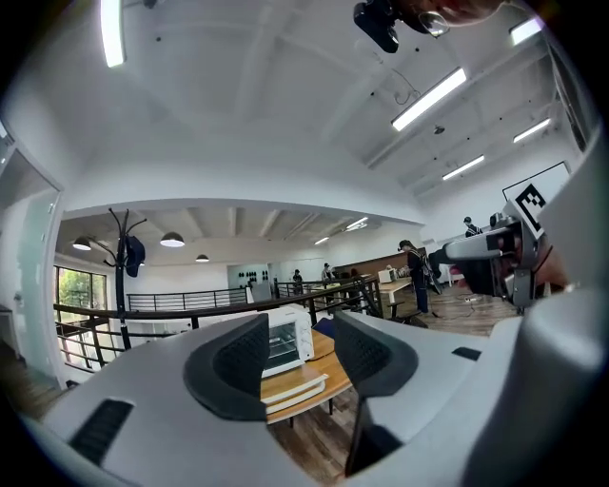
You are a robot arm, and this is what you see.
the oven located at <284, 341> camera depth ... 71 cm
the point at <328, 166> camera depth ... 235 cm
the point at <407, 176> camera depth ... 333 cm
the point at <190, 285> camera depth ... 495 cm
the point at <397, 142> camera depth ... 213 cm
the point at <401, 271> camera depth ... 250 cm
